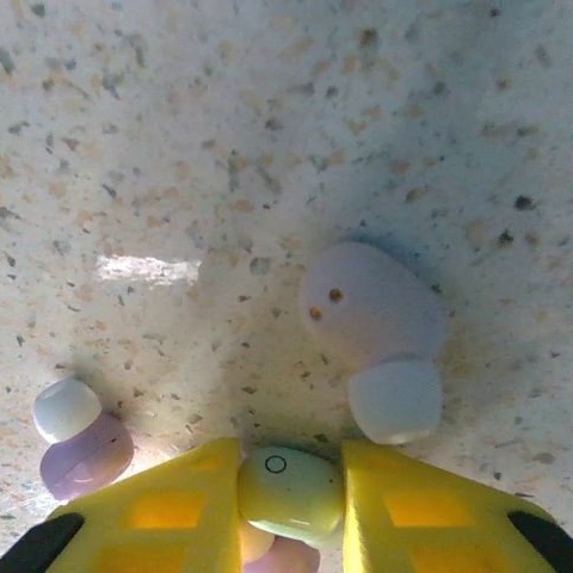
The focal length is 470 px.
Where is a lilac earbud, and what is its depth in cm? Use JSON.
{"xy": [371, 313], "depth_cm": 6.8}
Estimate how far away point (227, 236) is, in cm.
7.1
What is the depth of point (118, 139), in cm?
6.5
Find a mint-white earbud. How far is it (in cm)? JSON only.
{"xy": [288, 496], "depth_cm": 8.4}
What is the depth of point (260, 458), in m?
0.089
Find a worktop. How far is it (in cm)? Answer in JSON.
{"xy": [141, 143], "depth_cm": 6.5}
